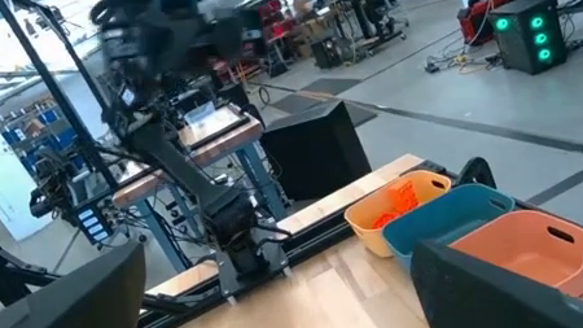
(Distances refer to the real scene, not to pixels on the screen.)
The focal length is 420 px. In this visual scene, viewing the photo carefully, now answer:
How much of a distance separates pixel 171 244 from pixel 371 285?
64.07 inches

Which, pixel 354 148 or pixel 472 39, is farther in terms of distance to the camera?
pixel 472 39

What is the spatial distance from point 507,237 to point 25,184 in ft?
17.115

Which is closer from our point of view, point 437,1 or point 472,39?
point 472,39

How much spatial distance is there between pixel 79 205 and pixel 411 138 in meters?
2.368

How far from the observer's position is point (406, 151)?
3078mm

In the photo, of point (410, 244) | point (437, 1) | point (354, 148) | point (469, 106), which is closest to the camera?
point (410, 244)

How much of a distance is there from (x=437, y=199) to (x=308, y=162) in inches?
84.66

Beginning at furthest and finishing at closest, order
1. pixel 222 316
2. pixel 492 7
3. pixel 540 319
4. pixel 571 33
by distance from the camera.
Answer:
pixel 492 7
pixel 571 33
pixel 222 316
pixel 540 319

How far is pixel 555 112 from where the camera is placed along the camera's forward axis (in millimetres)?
2721

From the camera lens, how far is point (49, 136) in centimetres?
457.4

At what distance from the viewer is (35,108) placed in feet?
14.727

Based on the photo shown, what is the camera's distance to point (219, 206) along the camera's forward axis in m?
0.686

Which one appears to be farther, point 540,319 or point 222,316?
point 222,316

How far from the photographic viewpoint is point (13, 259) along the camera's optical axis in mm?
615

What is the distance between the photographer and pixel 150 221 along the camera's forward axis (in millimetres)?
1945

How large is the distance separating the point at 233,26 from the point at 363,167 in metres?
2.389

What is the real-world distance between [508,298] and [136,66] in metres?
0.451

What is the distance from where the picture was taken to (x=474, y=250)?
51.3 centimetres

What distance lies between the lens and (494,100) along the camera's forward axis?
327.1 centimetres

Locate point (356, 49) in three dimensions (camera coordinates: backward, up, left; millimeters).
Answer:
(-5960, 1560, -877)

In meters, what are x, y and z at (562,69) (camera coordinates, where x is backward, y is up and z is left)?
(-3.274, 0.678, -1.950)

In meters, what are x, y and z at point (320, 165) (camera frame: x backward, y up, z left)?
(-2.728, -0.011, -0.178)
